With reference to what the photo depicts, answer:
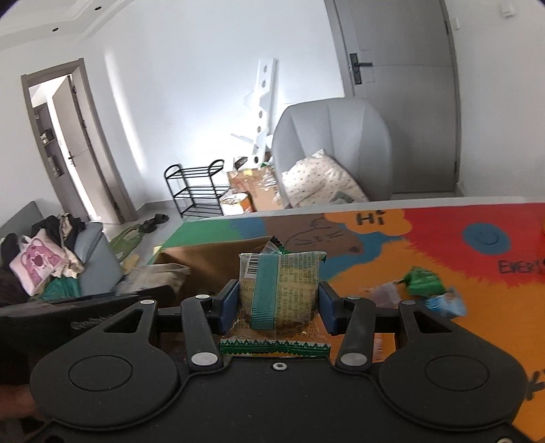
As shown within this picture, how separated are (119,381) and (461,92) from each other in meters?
2.065

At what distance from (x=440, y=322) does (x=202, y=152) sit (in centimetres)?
233.6

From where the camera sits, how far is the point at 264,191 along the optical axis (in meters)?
1.856

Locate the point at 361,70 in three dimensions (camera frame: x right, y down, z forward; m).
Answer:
(0.574, -1.086, 1.476)

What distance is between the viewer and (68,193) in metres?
2.699

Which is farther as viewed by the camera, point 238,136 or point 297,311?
point 238,136

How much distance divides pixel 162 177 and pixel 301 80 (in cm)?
171.9

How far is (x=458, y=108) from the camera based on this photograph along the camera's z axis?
4.489 feet

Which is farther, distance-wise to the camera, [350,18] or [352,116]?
[350,18]

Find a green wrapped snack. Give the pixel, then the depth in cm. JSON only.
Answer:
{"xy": [422, 280], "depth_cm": 25.9}

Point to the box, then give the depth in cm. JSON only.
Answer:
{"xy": [211, 258], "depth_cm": 30.2}

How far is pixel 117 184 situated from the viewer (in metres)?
2.411

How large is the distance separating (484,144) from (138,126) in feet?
9.655

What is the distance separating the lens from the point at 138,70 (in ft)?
5.990

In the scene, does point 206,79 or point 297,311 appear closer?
point 297,311

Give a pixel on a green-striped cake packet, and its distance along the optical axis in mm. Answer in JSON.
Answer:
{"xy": [279, 292], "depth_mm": 124}

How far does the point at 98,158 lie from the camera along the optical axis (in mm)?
2263

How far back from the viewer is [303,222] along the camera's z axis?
0.491 metres

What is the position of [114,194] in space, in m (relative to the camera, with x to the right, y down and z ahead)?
(-1.911, -0.362, 2.494)

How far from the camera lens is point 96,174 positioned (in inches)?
93.19
